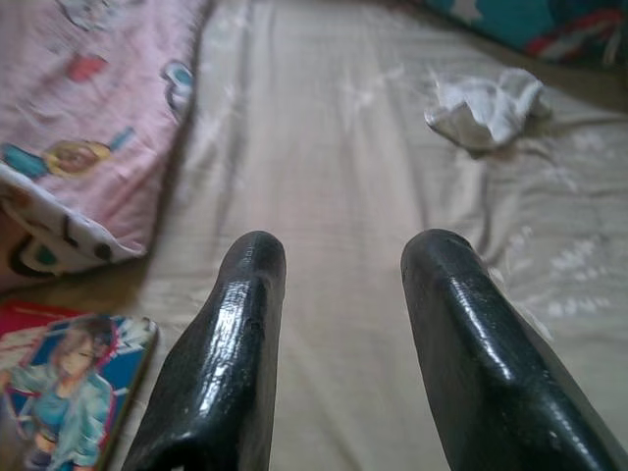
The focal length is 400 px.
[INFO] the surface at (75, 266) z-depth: 37.8 centimeters
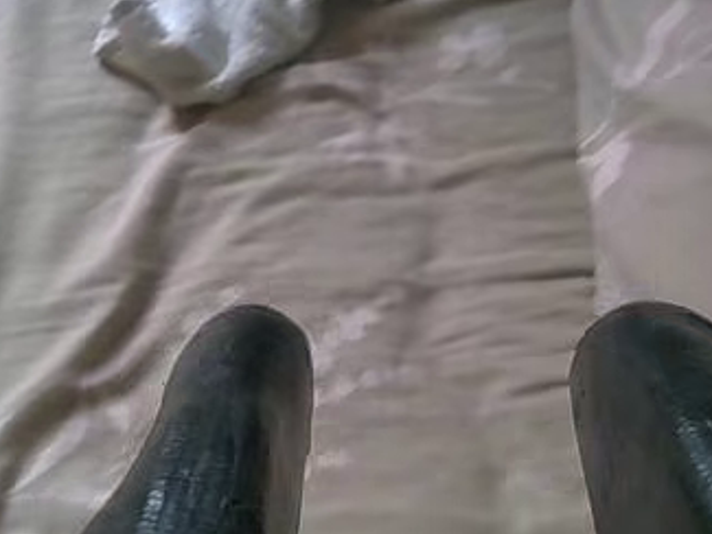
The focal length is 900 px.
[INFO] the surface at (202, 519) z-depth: 6.2 centimeters
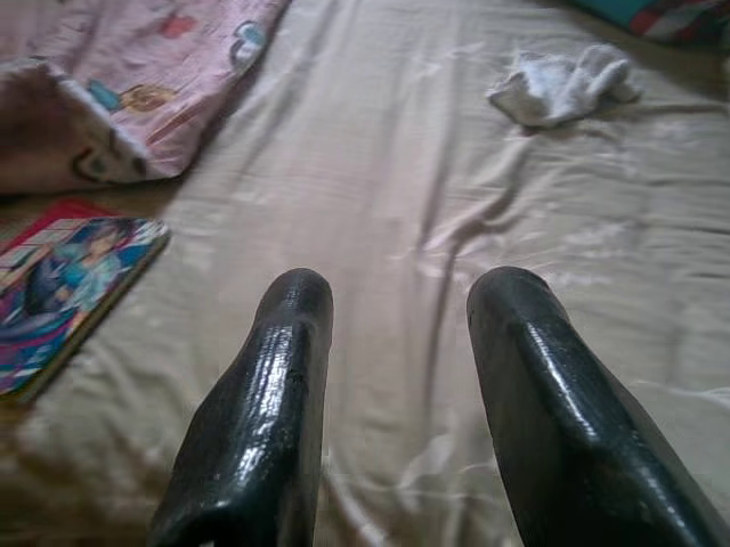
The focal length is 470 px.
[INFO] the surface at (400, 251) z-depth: 46.8 centimeters
